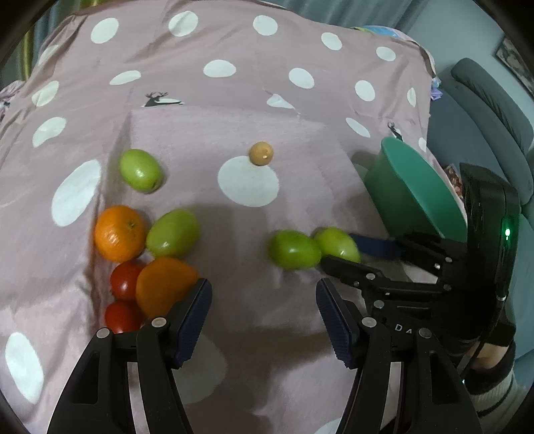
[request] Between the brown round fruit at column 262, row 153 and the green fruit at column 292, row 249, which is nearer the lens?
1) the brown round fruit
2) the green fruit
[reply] 2) the green fruit
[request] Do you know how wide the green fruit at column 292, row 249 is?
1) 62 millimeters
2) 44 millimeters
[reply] 2) 44 millimeters
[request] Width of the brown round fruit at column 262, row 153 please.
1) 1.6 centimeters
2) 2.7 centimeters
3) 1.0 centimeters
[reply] 2) 2.7 centimeters
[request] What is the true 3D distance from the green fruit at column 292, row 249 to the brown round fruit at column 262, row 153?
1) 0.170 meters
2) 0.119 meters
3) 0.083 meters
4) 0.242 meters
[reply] 2) 0.119 meters
